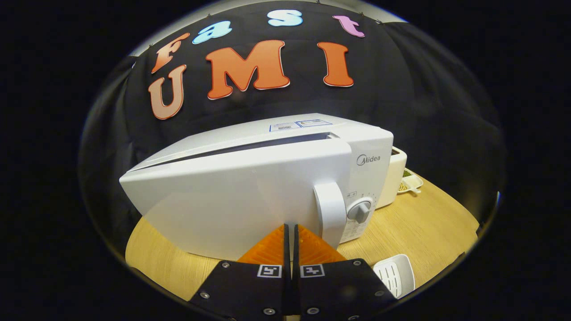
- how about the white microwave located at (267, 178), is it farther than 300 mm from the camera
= No.
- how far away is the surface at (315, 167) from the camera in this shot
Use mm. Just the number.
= 118
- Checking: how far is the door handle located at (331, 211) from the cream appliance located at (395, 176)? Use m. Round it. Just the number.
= 0.25
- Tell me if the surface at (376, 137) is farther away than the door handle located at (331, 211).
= Yes.
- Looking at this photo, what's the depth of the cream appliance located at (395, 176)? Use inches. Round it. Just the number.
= 10
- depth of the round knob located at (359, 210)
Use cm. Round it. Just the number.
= 17
